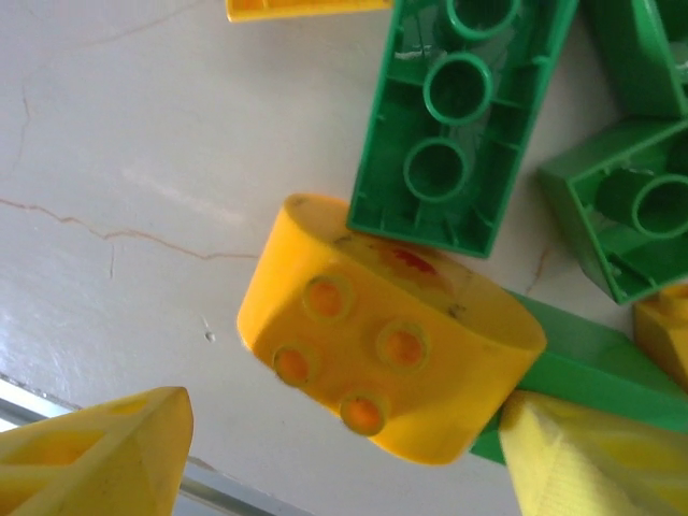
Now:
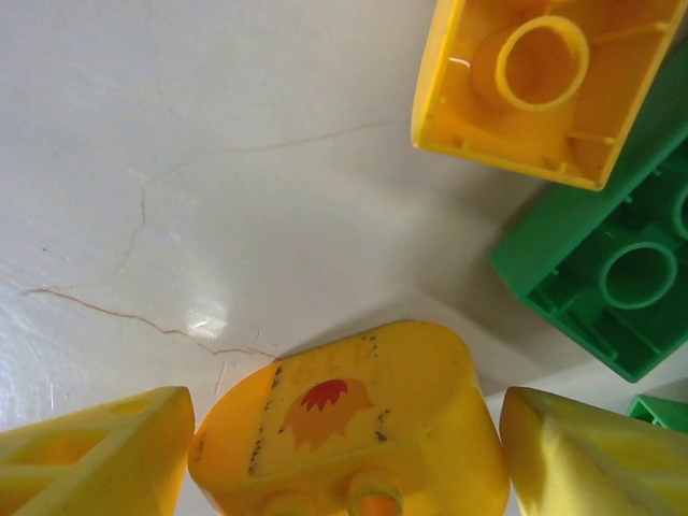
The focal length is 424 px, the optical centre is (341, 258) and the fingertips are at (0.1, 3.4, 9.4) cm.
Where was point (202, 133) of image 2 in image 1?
[59, 30]
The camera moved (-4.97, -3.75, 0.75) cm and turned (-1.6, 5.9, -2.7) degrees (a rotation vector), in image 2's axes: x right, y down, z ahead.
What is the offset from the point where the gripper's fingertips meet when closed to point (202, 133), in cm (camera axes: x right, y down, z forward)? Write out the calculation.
In image 1: (59, 30)
Lens distortion: small
Without the rotation = (59, 30) rotated by (1.6, -5.9, 2.7) degrees = (-2, -20)
Shift in x = -2 - 202 = -204 px
Pixels from centre = -2 - 341 = -343 px
Depth = (focal length * move right - pixels from centre * move ahead) / shift = (424 * (-4.97) - (-343) * 0.75) / (-204) = (-2107.28 - (-257.25)) / (-204) = -1850.03 / (-204) = 9.1 cm
Right of the camera = (x - centre x) * depth / focal length = (202 - 341) * 9.1 / 424 = -3.0 cm
Down from the camera = (y - centre y) * depth / focal length = (133 - 258) * 9.1 / 424 = -2.7 cm
From the fingertips = (right, down, depth) - fingertips = (-3.0, -2.7, 9.1) - (0.1, 3.4, 9.4) = (-3.1, -6.1, -0.3) cm
Would the fingertips close on that exact spot? no
